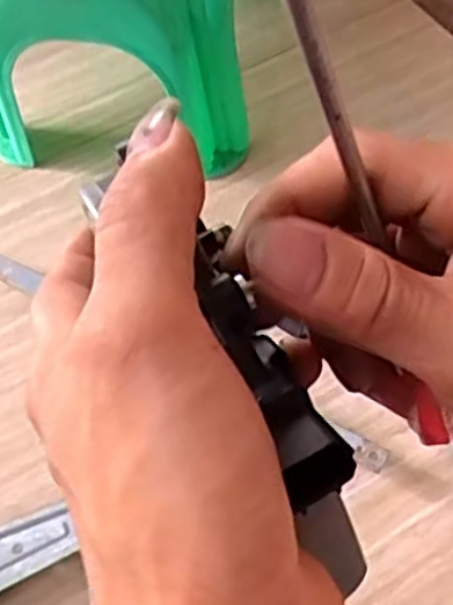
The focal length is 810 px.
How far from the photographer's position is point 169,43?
0.730m

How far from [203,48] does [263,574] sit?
66.5cm

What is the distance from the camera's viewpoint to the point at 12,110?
0.821 meters

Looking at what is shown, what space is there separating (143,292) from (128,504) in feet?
0.141

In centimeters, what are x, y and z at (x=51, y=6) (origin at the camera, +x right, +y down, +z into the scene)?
(-14.8, -25.4, 72.7)

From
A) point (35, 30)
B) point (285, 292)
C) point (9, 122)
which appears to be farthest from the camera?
point (9, 122)

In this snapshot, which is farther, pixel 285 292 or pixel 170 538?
pixel 285 292

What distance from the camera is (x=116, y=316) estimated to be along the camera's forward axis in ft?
0.556

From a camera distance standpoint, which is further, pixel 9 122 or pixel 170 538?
pixel 9 122

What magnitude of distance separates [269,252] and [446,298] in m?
0.047

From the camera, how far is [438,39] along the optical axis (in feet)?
2.954

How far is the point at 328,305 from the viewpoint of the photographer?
0.198m

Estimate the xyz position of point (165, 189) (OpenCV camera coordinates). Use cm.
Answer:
(-1.4, -2.5, 18.8)

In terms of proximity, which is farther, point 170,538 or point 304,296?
point 304,296

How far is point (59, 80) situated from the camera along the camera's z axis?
36.59 inches

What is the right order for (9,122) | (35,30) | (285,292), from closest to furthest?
(285,292), (35,30), (9,122)

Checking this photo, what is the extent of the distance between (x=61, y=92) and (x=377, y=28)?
35.8 centimetres

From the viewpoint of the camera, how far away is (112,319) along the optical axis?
17.0cm

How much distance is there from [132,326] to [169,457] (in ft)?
0.091

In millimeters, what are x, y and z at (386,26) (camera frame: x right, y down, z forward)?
(180, -309, 910)

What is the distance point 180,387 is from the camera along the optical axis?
164 mm

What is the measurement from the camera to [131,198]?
0.611ft

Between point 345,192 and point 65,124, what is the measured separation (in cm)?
75.6
